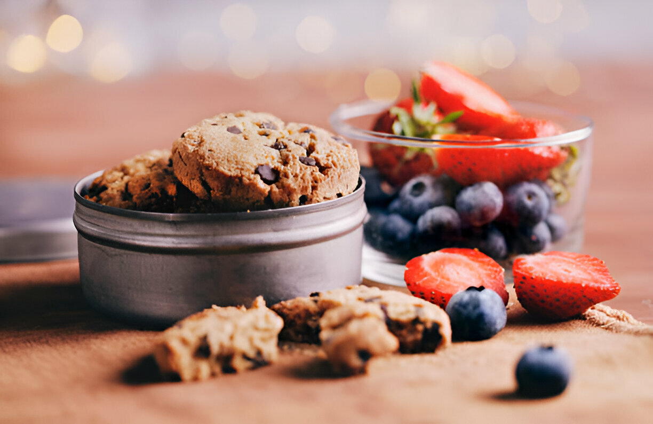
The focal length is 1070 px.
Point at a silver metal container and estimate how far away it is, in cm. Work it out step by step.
Position in the image: (214, 255)
Opposite edges: (81, 263), (360, 245)
Span in the image = √((360 - 81)² + (263 - 245)²) = 280 px
Physical span ≈ 8.1 cm
Depth = focal length × physical span / span in the image = 1070 × 8.1 / 280 = 31.0 cm
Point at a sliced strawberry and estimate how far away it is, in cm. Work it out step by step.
Position in the image: (497, 160)
Opposite edges: (436, 160), (563, 161)
Span in the image = √((563 - 436)² + (161 - 160)²) = 127 px
Physical span ≈ 4.2 cm
Depth = focal length × physical span / span in the image = 1070 × 4.2 / 127 = 35.4 cm
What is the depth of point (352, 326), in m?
0.280
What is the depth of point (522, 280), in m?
0.324
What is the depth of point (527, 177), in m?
0.355
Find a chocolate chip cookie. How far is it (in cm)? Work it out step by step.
Position in the image: (262, 162)
Opposite edges: (172, 155), (359, 169)
Span in the image = √((359 - 172)² + (169 - 155)²) = 188 px
Physical span ≈ 5.4 cm
Depth = focal length × physical span / span in the image = 1070 × 5.4 / 188 = 30.7 cm
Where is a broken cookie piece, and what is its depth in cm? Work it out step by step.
Position in the image: (393, 307)
Opposite edges: (271, 307), (450, 323)
Span in the image = √((450 - 271)² + (323 - 307)²) = 180 px
Physical span ≈ 4.9 cm
Depth = focal length × physical span / span in the image = 1070 × 4.9 / 180 = 29.1 cm
